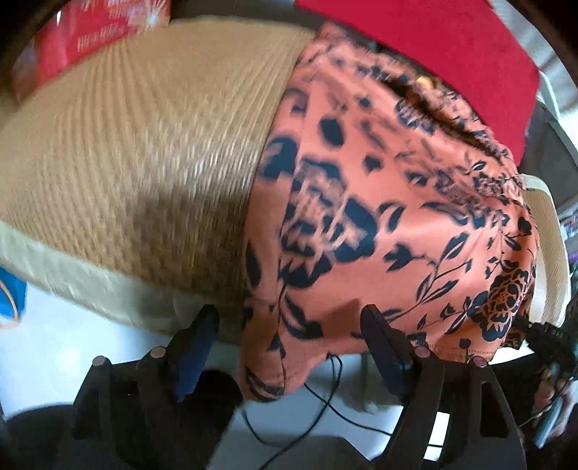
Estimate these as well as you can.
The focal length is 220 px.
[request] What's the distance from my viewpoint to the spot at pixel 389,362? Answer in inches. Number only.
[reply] 2.8
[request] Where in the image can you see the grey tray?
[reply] not in this picture
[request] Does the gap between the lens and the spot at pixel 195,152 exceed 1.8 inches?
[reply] yes
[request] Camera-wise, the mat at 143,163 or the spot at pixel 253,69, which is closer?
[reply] mat at 143,163
